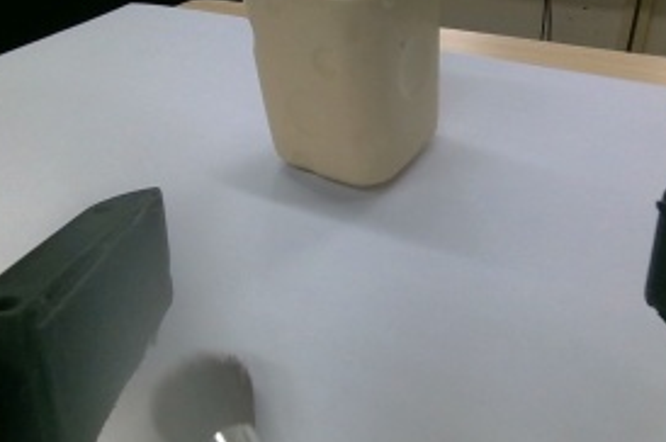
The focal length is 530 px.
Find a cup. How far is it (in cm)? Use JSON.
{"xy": [346, 44], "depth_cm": 23.8}
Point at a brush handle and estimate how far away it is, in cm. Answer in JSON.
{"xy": [239, 438], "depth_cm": 16.2}
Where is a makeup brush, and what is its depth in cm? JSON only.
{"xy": [205, 394], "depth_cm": 19.0}
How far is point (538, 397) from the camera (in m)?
0.185
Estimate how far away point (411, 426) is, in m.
0.181
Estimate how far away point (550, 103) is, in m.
0.355
